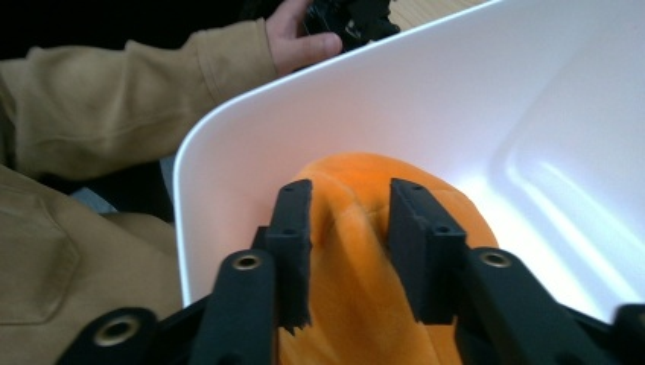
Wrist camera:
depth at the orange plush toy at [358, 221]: 10.6cm
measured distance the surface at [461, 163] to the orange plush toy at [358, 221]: 19.7cm
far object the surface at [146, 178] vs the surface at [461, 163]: The surface at [146, 178]
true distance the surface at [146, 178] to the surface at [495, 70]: 35.2cm
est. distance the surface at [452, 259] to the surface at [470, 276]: 0.8cm
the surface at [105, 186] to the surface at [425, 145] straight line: 32.6cm
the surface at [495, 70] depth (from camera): 20.6cm
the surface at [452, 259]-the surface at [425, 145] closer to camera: The surface at [452, 259]
